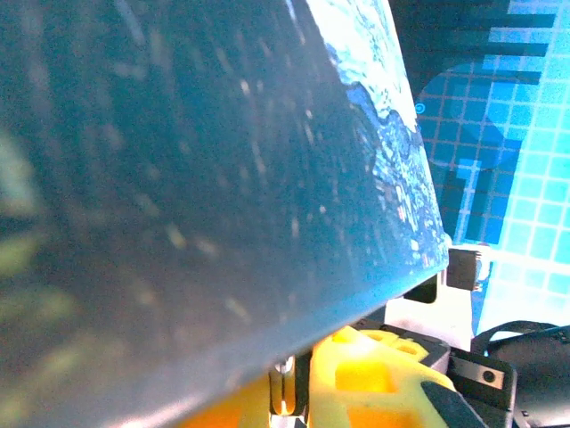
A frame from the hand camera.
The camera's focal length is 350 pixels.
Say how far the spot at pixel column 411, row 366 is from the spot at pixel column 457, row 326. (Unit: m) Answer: 0.160m
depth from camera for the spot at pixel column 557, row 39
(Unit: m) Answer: 0.533m
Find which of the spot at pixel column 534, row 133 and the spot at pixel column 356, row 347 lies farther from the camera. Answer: the spot at pixel column 534, row 133
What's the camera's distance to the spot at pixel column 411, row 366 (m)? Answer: 0.068m
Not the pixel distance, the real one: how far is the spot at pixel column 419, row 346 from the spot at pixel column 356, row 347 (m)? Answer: 0.125m
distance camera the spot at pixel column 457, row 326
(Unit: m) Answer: 0.204m
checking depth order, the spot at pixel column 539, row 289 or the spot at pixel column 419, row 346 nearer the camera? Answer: the spot at pixel column 419, row 346
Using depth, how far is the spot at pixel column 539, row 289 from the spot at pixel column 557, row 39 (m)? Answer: 0.394m
